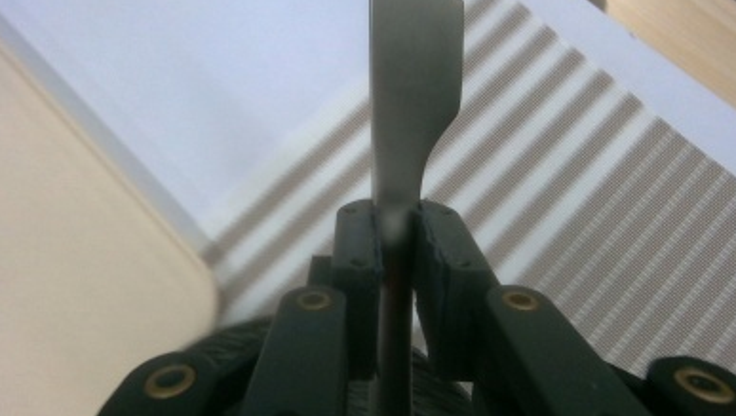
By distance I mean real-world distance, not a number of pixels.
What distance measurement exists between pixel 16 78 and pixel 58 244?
113mm

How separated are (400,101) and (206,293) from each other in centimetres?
18.0

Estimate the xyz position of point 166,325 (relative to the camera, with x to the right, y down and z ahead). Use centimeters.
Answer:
(-10.7, 6.3, 21.6)

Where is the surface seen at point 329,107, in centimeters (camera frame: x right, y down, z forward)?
(-2.4, -6.3, 25.6)

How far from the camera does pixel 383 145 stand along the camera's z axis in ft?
0.26

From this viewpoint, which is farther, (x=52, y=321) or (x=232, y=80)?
(x=232, y=80)

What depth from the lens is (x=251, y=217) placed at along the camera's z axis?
0.779 feet

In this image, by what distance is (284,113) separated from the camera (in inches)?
10.02

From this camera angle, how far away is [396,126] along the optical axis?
79 mm

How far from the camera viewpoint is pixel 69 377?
21.2 cm

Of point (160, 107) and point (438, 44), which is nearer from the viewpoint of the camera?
point (438, 44)

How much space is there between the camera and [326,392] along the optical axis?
4.8 centimetres

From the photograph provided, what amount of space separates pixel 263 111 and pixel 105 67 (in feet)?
0.35

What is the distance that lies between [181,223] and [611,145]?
26.1 cm

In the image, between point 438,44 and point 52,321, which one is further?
point 52,321

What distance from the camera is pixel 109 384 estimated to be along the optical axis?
0.692 feet

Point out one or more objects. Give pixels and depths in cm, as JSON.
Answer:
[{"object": "placemat", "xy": [563, 168], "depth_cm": 25.1}, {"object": "knife", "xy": [411, 82], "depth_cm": 7.8}]

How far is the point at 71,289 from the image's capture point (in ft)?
0.73
